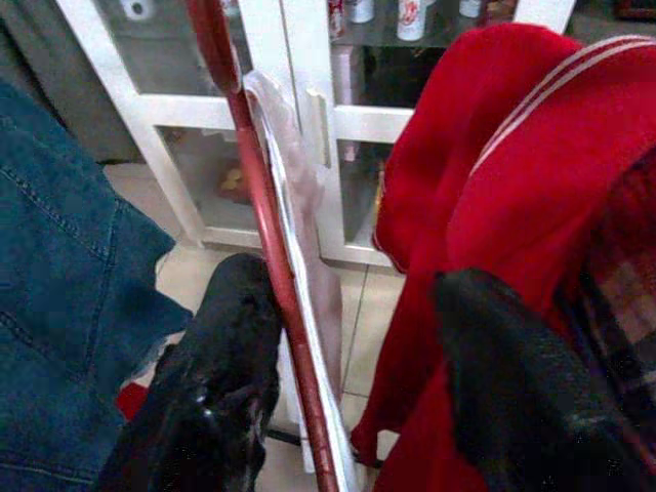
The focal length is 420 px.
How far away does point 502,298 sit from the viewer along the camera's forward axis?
0.078 metres

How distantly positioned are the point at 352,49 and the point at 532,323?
2.191 ft

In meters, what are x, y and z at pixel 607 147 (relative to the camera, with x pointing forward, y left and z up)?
(0.122, -0.082, 0.028)

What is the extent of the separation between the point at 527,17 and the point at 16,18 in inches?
40.61

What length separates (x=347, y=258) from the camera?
1.008 m

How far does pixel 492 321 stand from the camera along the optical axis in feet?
0.244

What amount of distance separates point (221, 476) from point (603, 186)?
12.1cm

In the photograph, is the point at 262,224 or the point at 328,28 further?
the point at 328,28

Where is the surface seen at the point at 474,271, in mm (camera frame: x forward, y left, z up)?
(92, -32, -7)

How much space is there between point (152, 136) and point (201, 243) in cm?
36.3

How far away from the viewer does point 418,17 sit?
23.77 inches

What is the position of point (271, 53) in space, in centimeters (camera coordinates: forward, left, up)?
(63.8, 8.8, 28.7)

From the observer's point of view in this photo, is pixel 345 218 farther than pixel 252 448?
Yes

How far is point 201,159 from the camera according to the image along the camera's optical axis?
0.971 metres

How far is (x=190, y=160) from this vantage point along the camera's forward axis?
37.17 inches

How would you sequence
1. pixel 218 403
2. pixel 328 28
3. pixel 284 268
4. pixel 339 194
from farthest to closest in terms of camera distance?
pixel 339 194
pixel 328 28
pixel 284 268
pixel 218 403

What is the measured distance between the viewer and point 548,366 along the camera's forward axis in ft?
0.205

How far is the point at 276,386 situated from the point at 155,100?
814 millimetres

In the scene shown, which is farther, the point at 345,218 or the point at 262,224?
the point at 345,218

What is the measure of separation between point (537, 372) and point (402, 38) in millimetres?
658

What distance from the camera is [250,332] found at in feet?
0.229

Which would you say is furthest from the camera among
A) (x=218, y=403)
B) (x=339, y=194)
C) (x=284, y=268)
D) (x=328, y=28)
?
(x=339, y=194)

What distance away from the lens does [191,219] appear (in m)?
1.056
